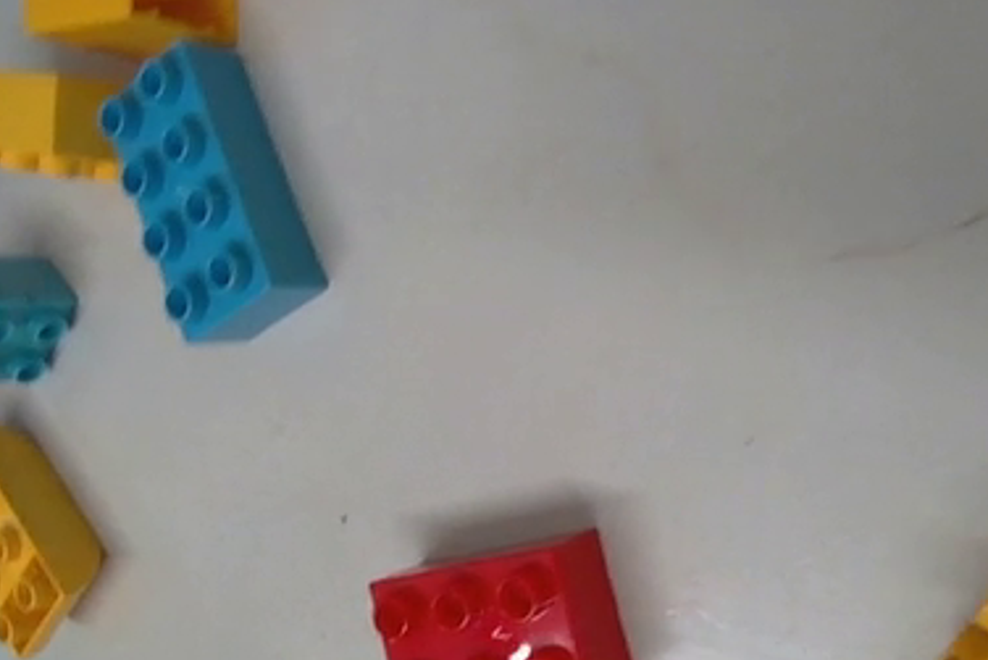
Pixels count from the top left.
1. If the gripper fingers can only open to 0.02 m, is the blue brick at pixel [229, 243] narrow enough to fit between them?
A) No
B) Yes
A)
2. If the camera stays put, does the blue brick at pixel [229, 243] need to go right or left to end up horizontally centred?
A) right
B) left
A)
